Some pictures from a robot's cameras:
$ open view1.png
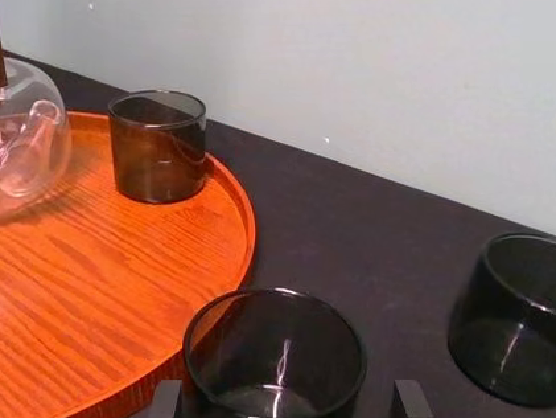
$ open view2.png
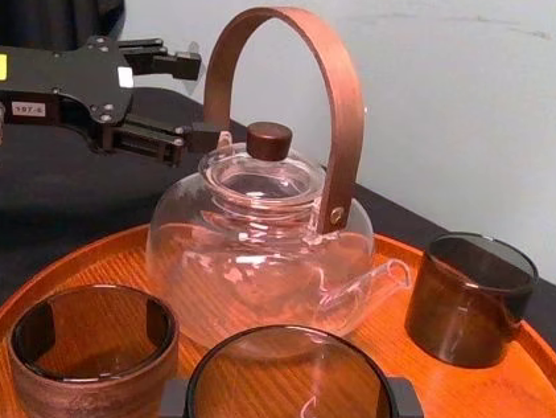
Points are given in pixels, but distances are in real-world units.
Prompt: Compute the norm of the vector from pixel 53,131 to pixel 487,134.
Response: 0.502 m

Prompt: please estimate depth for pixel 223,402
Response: 0.185 m

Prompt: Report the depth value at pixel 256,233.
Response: 0.280 m

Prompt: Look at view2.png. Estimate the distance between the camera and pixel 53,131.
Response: 0.649 m

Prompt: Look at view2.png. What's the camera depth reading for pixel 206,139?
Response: 0.328 m

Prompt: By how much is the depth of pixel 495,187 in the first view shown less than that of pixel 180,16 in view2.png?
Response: 0.411 m

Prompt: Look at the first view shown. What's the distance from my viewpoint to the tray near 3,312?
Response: 0.262 m

